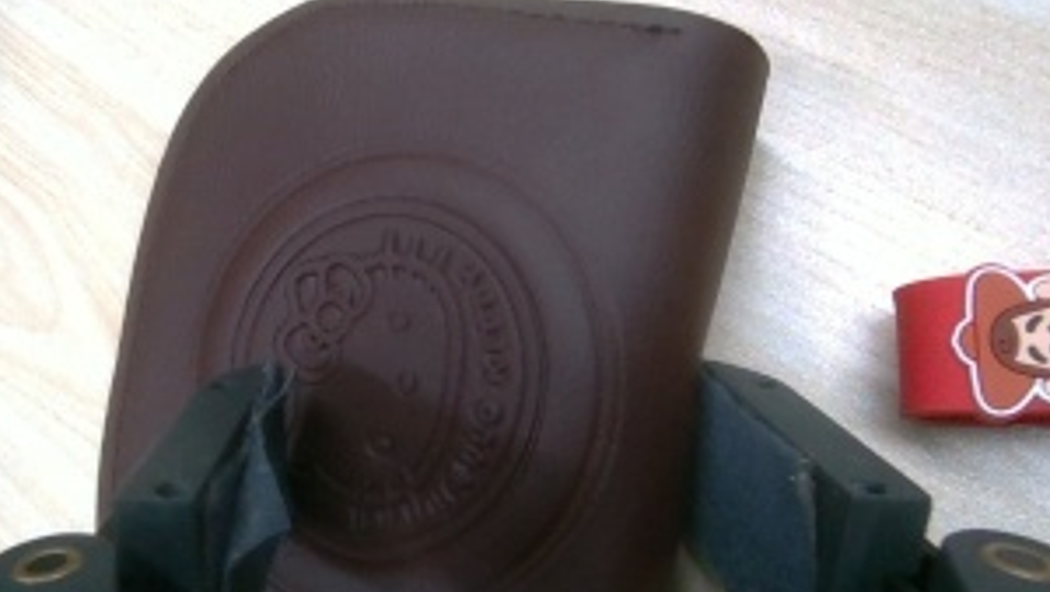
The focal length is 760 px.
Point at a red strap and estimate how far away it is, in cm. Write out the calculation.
Position in the image: (1027, 341)
Edge pixels: (1027, 274), (1027, 422)
Size in pixels = 422 - 274 = 148 px
Physical size ~ 1.6 cm
Distance = focal length * physical size / size in pixels = 760 * 1.6 / 148 = 8.2 cm
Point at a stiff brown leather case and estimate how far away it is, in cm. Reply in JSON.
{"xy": [456, 169], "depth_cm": 10.1}
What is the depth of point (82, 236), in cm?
16.7
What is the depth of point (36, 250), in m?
0.172
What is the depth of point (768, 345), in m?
0.106
